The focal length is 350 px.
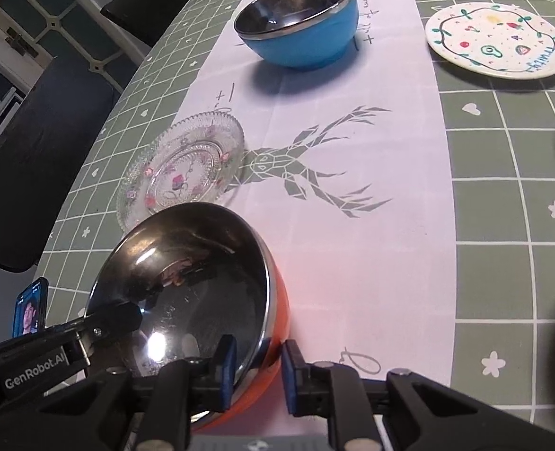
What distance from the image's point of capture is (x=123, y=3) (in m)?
0.64

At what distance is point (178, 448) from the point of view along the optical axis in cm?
5.2

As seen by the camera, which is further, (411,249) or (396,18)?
(396,18)

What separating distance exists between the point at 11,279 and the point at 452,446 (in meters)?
1.92

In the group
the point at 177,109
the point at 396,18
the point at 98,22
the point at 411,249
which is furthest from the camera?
the point at 98,22

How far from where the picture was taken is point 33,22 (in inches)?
49.74

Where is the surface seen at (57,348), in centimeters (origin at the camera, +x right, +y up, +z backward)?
(-9.7, -5.2, -12.7)

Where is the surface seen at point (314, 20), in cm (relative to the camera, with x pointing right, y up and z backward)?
(3.4, 18.0, -27.2)

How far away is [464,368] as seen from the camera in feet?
0.52

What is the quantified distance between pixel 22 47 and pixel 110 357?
2.08m

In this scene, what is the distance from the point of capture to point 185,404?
0.07 metres

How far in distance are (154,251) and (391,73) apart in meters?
0.26

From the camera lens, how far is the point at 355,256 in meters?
0.22

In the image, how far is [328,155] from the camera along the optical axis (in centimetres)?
27.3

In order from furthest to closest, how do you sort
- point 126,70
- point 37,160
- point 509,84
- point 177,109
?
1. point 126,70
2. point 37,160
3. point 177,109
4. point 509,84

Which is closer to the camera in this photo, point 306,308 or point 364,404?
point 364,404

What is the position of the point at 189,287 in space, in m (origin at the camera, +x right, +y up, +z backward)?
(-0.048, -0.034, -0.190)

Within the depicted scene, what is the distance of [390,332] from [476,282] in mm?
59

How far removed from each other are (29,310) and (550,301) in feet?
1.62

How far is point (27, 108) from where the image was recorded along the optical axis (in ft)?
1.69

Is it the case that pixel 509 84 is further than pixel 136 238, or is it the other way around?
pixel 509 84

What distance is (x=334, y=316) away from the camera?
20.5 cm

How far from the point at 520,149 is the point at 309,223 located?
16.6cm
